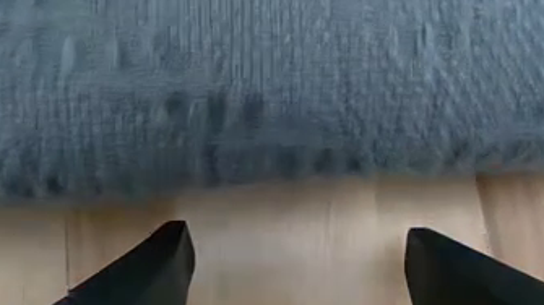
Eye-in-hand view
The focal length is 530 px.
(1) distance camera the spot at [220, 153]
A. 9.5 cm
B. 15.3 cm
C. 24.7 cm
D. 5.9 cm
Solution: A.
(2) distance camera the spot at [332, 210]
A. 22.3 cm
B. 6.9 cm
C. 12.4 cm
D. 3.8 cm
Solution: C.
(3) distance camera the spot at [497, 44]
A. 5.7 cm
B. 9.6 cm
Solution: B.
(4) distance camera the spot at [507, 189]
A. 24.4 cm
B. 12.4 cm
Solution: B.
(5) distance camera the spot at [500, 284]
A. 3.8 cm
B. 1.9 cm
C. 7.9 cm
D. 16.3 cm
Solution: C.
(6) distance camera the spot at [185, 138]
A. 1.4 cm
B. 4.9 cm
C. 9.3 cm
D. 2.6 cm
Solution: C.
